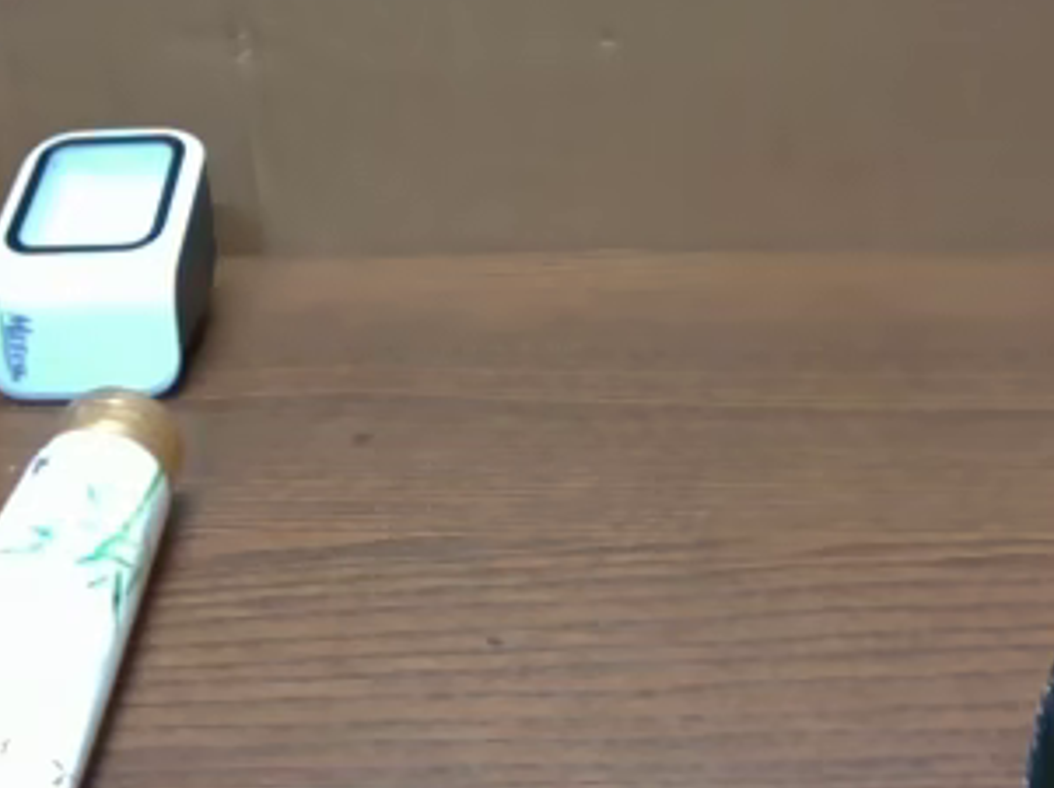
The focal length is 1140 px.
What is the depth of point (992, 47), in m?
0.58
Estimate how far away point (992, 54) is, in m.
0.58
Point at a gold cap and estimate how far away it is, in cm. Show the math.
Position in the image: (124, 411)
Endpoints: (79, 400), (181, 447)
Span in the image = sqrt((181 - 79)**2 + (447 - 400)**2) = 112 px
Real span ~ 4.1 cm
Distance from the camera = focal length * real span / span in the image = 1140 * 4.1 / 112 = 41.7 cm
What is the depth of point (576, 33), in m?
0.59
